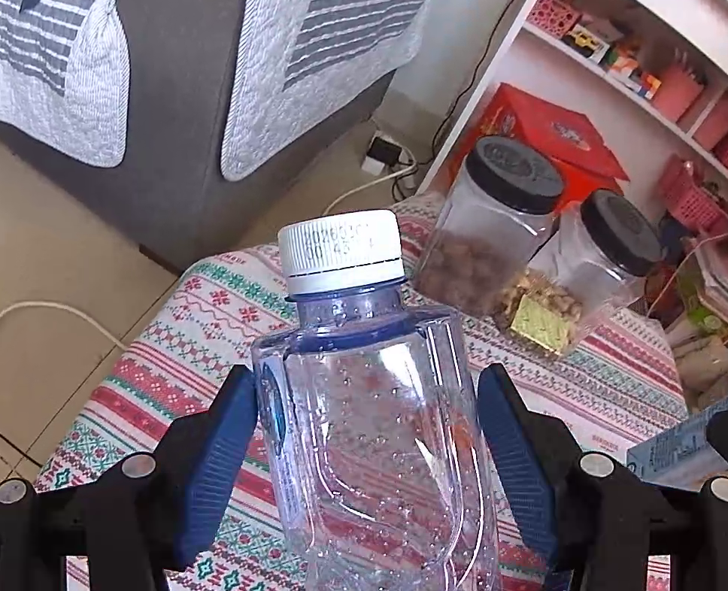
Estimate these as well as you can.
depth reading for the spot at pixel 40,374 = 488 mm.
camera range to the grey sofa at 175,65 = 407 mm.
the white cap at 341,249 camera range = 106 mm.
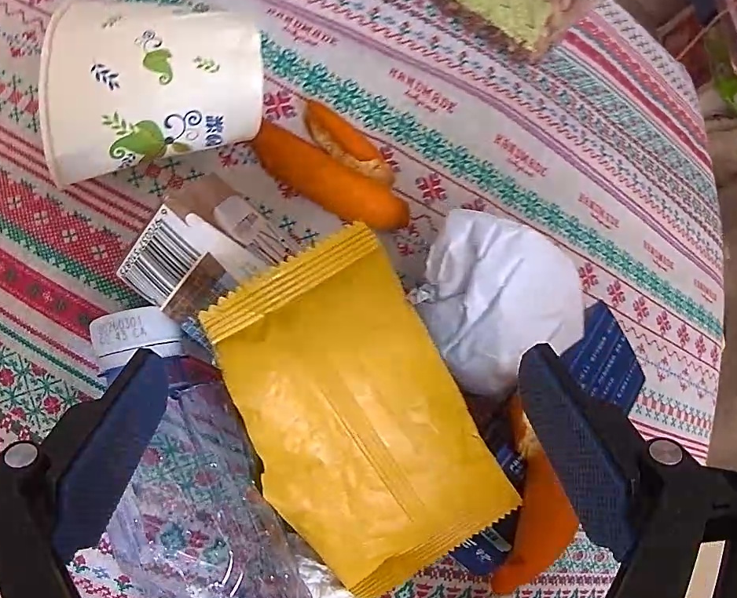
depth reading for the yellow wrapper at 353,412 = 140 mm.
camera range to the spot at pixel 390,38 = 238 mm.
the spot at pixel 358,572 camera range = 160 mm.
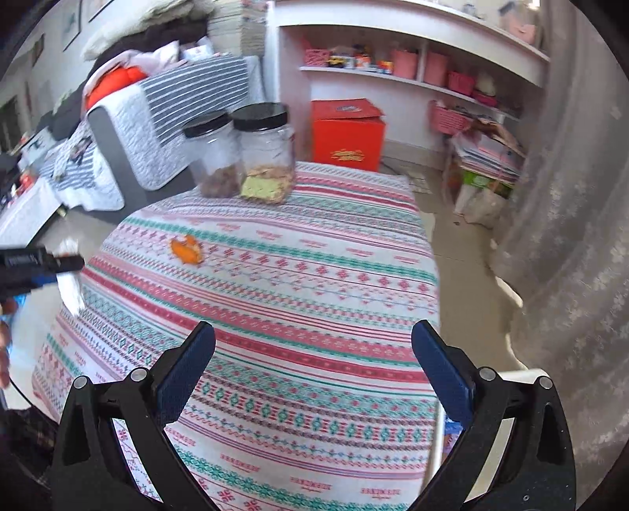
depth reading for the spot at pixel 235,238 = 368 mm.
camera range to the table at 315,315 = 286 mm.
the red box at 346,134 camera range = 755 mm.
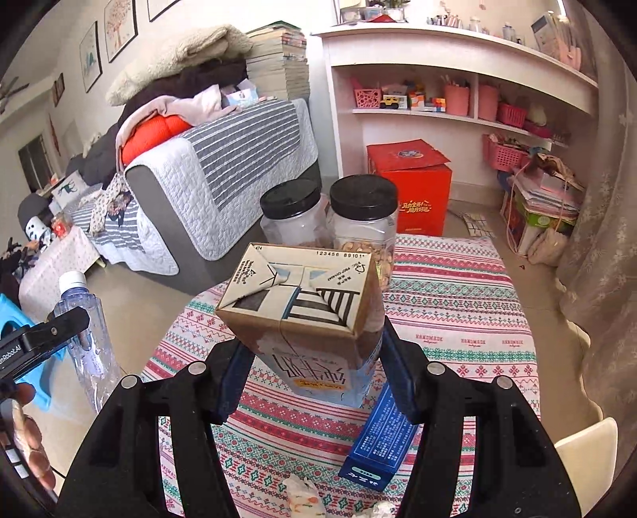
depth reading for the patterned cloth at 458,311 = 330 mm.
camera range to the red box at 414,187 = 740 mm.
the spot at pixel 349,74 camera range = 698 mm.
